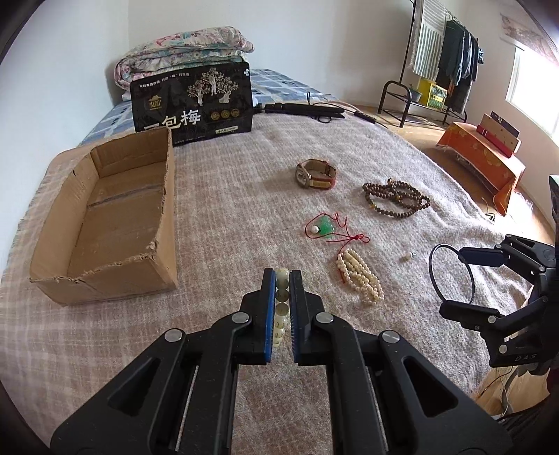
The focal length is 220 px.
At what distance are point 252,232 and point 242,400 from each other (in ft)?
0.56

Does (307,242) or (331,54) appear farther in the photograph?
(331,54)

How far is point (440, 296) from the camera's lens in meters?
0.19

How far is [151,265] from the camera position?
139 mm

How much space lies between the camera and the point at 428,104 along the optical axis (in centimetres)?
155.9

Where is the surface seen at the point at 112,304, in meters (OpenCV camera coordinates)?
(-0.171, 0.085, 0.157)

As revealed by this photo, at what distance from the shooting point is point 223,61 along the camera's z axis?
2.948 feet

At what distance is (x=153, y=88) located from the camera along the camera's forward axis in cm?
28.8

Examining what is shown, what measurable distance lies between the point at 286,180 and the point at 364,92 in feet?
7.01

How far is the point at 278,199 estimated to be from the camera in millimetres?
276

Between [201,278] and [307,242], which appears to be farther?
[307,242]

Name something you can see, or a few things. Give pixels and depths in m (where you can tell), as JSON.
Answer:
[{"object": "pendant", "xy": [325, 227], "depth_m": 0.246}, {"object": "pearl strand", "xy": [360, 276]}, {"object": "mala beads", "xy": [396, 199], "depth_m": 0.297}, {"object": "brown cardboard box", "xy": [104, 224], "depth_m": 0.219}, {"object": "watch", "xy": [316, 173]}, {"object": "beige-pink checked blanket", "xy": [227, 196], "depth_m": 0.275}]

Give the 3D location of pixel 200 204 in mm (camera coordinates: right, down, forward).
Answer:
(-102, -21, 262)

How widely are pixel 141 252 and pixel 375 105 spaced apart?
2.49 m

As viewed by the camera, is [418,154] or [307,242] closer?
[307,242]

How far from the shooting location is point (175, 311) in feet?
0.55

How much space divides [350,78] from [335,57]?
281 mm

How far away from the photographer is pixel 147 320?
15.6 cm
